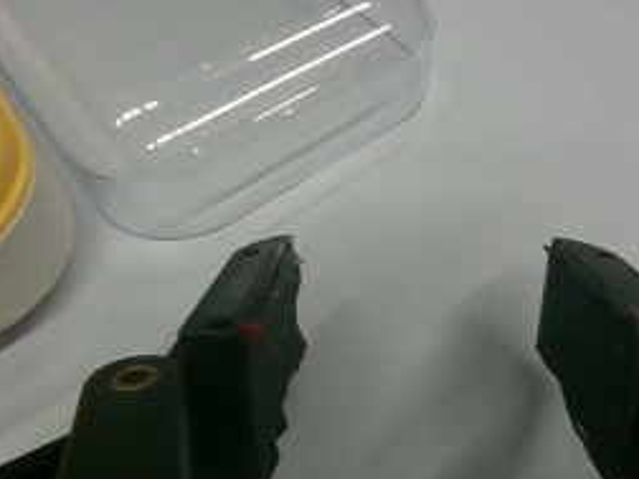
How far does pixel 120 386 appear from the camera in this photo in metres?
0.07

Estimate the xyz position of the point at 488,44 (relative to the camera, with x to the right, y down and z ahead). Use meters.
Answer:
(0.051, -0.058, 0.163)

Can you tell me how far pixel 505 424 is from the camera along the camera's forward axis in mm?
101

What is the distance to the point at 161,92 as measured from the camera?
15.6 cm

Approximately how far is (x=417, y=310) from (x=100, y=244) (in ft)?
0.24

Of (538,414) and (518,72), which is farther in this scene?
(518,72)

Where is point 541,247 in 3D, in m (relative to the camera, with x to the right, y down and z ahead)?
(0.051, 0.002, 0.123)

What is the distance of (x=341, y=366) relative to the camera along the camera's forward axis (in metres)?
0.11

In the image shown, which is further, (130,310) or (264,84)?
(264,84)

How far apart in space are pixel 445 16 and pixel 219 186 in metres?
0.09

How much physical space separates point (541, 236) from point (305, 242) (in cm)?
5.5

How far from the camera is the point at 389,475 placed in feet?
0.32

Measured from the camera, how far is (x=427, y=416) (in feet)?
0.34

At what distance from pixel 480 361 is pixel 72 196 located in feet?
0.34

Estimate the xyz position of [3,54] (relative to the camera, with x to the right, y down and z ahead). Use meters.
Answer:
(-0.089, -0.052, 0.167)

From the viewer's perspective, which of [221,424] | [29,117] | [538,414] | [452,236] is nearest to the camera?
[221,424]

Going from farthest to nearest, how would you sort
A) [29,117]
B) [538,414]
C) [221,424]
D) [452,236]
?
[29,117]
[452,236]
[538,414]
[221,424]

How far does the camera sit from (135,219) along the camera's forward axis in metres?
0.13

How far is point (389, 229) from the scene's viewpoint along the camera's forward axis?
0.13 m

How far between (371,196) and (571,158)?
53 mm

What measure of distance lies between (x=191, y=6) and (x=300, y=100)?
0.05 m

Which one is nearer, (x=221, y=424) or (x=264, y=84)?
(x=221, y=424)

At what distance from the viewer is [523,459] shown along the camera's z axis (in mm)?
97
